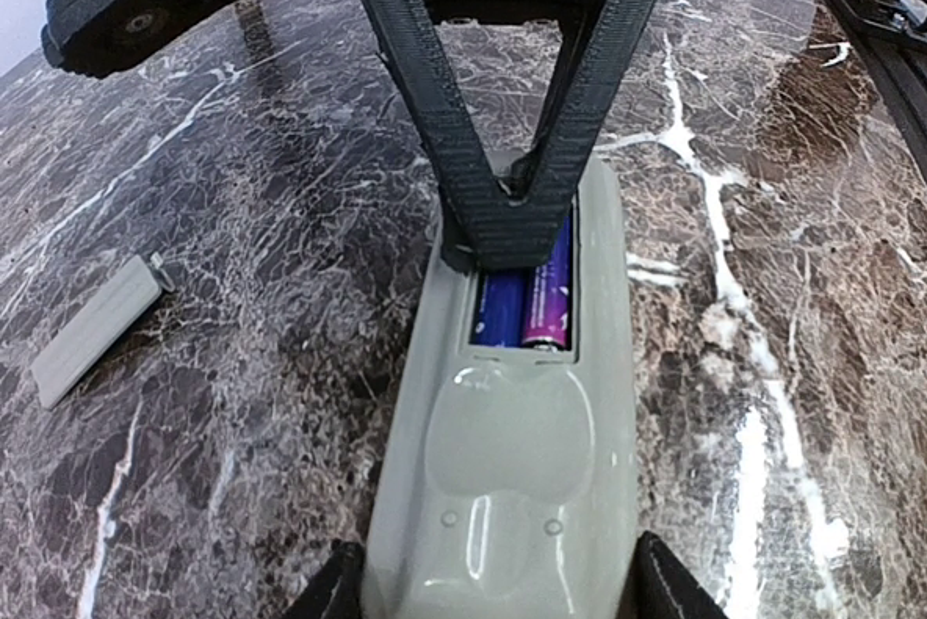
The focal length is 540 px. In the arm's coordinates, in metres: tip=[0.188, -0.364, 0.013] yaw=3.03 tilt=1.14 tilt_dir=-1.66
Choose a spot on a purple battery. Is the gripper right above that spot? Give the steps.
Purple battery: pixel (548, 306)
Spot straight below the gripper: (501, 566)
Offset right in the picture: about 0.012 m
Offset up in the picture: about 0.051 m
Picture right, in the arm's axes = (cos(yaw), sin(yaw)) = (cos(3.03), sin(3.03)) = (-0.994, 0.111)
Picture up, in the arm's axes = (-sin(yaw), cos(yaw)) = (-0.111, -0.994)
Move = offset right * picture right + offset up * picture up = 0.012 * (-0.994, 0.111) + 0.051 * (-0.111, -0.994) = (-0.018, -0.049) m
Target = tip + move = (0.188, -0.364) + (-0.018, -0.049) = (0.170, -0.413) m
Distance to move = sqrt((-0.018)^2 + (-0.049)^2) = 0.052 m
Lined up (within 0.02 m)? 0.052 >= 0.02, so no
